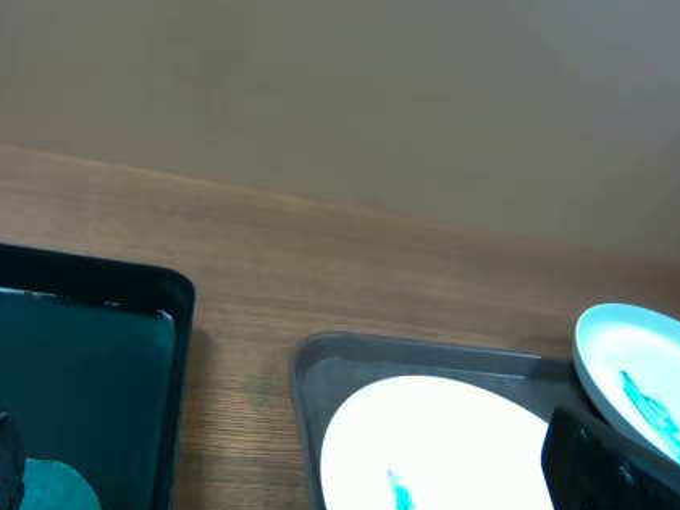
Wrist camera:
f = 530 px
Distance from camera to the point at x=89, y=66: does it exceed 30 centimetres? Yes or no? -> yes
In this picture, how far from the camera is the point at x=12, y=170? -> 49.0 centimetres
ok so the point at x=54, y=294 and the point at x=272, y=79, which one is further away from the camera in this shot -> the point at x=272, y=79
